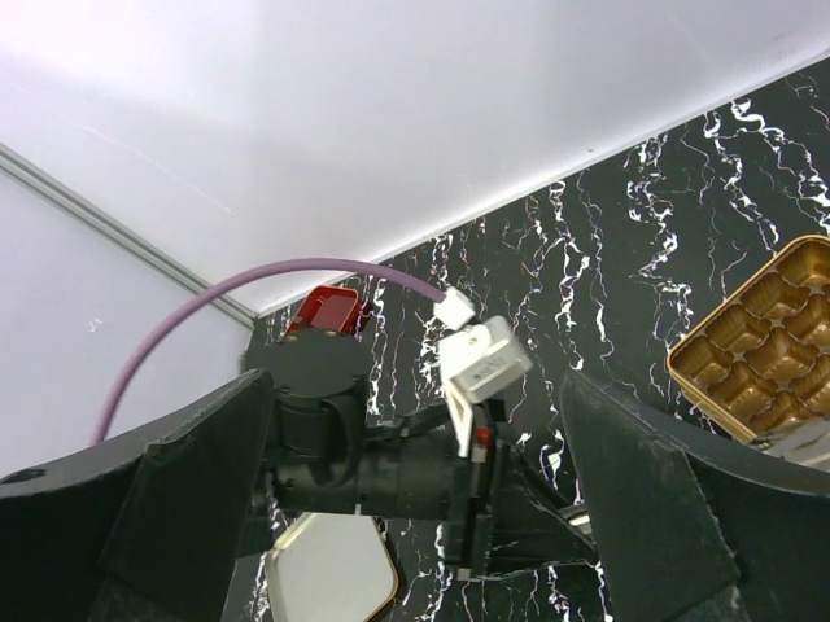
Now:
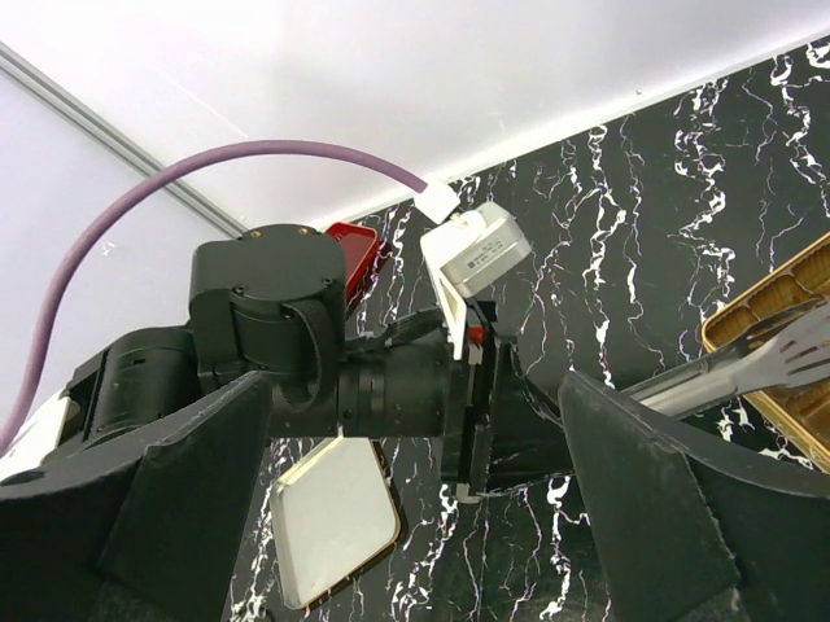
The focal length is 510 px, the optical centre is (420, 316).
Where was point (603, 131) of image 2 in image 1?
[562, 186]
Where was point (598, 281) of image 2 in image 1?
[570, 324]
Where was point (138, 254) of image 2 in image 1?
[125, 329]
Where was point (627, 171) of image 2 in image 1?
[586, 221]
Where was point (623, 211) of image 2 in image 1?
[586, 257]
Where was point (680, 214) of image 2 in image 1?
[638, 256]
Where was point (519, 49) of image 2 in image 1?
[478, 119]
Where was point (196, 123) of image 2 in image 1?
[180, 202]
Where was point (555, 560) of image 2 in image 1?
[553, 599]
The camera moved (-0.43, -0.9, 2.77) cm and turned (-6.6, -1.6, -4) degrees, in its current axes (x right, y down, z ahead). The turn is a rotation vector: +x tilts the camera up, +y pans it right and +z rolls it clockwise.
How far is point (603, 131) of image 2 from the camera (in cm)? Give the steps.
Same point in image 1: (562, 186)
Lens distortion: small
Without the rotation = (562, 186) rotated by (6.6, 1.6, 4) degrees = (594, 131)
Shift in x = 594 - 603 = -9 px, too small to triangulate
Depth by eye: about 72.3 cm
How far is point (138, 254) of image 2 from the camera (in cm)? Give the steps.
Same point in image 1: (125, 329)
Lens distortion: small
Without the rotation = (125, 329) rotated by (6.6, 1.6, 4) degrees = (144, 250)
Shift in x = 144 - 138 = 6 px, too small to triangulate
Depth by eye: about 93.7 cm
